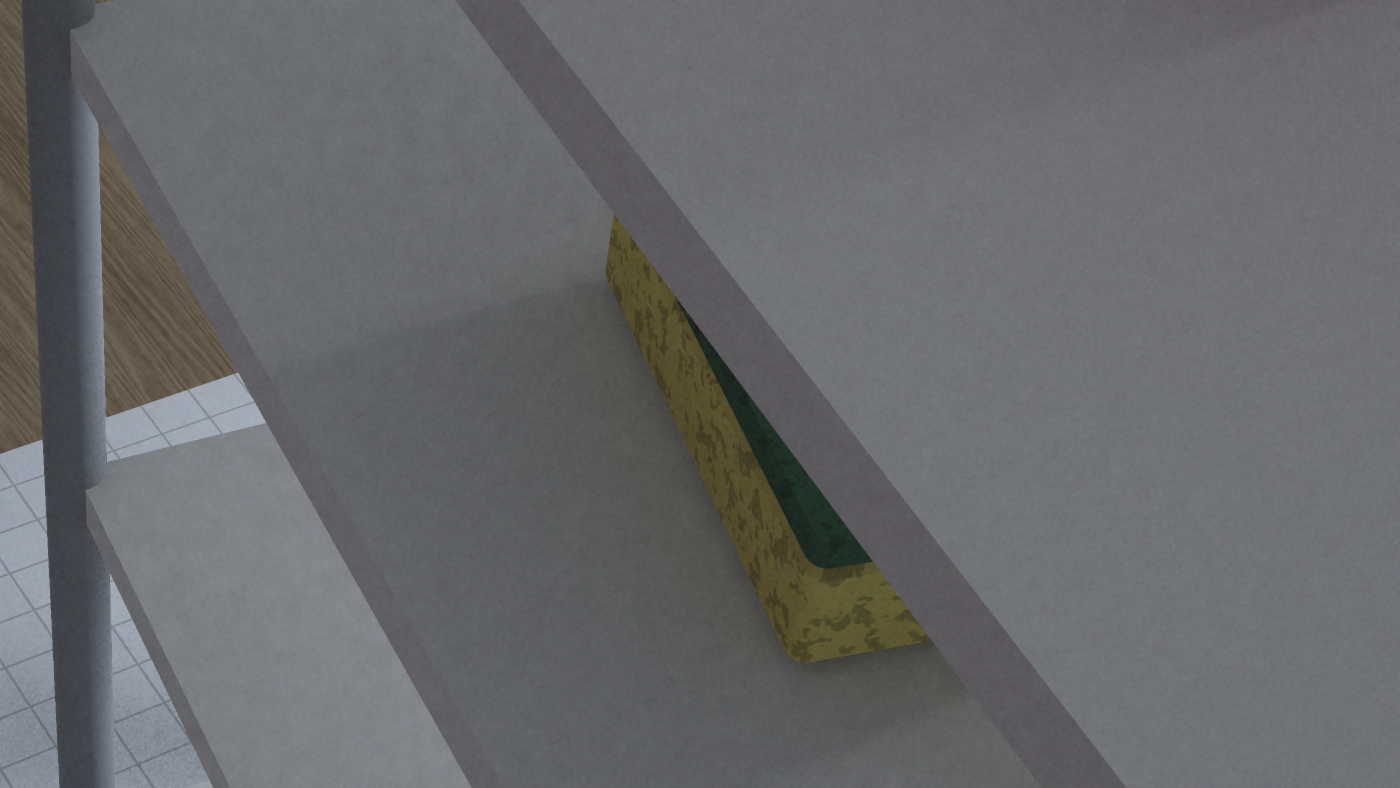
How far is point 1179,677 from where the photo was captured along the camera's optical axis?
267 millimetres

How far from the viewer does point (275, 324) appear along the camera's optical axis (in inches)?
19.36

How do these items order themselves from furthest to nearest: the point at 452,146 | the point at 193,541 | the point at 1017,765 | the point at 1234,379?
the point at 193,541 > the point at 452,146 > the point at 1017,765 > the point at 1234,379

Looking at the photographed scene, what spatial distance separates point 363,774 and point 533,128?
151 millimetres

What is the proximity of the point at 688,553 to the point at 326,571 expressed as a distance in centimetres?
19.2

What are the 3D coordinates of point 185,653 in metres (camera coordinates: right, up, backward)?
(-0.118, -0.060, -0.607)

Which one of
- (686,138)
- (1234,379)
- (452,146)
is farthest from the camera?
(452,146)

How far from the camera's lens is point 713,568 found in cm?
46.0

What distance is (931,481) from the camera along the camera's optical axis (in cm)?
28.4

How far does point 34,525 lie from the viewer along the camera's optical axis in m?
1.015

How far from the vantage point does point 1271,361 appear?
30.7 centimetres

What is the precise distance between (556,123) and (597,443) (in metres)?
0.146

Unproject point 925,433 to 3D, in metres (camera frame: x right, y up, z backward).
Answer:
(0.025, -0.004, -0.290)

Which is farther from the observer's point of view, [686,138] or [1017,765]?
[1017,765]

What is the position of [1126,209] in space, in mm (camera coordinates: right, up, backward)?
(53, 23, -325)

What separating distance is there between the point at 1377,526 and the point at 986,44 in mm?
93

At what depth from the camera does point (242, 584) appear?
0.625 metres

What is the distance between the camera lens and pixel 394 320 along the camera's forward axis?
49.7 cm

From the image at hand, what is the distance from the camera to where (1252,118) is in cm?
34.3

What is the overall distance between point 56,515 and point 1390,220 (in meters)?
0.403

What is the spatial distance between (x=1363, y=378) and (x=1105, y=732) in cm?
6.9

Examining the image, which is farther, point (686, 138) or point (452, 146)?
point (452, 146)

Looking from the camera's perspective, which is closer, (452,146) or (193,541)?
(452,146)
